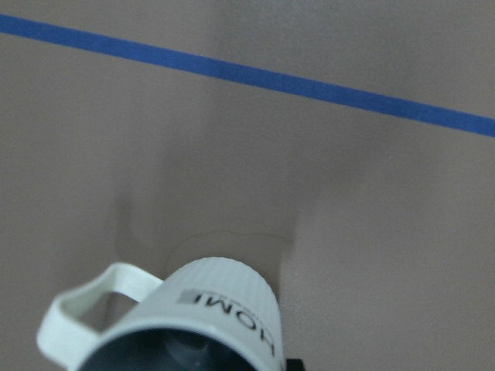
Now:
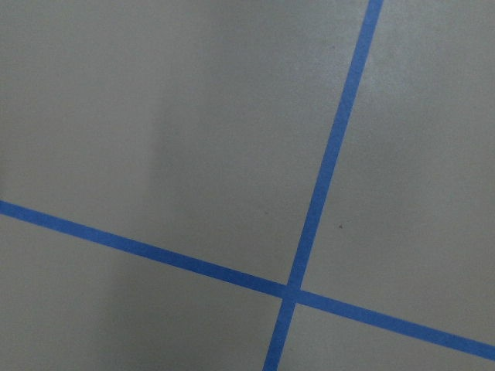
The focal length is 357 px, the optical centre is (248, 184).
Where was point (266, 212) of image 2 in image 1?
out of view
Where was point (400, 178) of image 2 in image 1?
out of view
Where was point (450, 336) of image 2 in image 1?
[92, 37]
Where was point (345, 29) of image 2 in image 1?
out of view
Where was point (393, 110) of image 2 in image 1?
out of view
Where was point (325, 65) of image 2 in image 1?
out of view
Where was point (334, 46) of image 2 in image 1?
out of view
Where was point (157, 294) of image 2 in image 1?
out of view
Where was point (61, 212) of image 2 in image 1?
out of view
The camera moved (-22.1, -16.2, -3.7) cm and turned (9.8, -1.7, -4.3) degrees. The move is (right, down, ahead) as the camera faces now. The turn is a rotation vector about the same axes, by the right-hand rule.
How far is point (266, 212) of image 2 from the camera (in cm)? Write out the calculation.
Match in image 1: out of view, so can't triangulate
Depth by eye ~ 26.4 cm
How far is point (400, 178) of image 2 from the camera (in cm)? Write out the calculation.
Match in image 1: out of view, so can't triangulate
Depth by eye ~ 26.0 cm
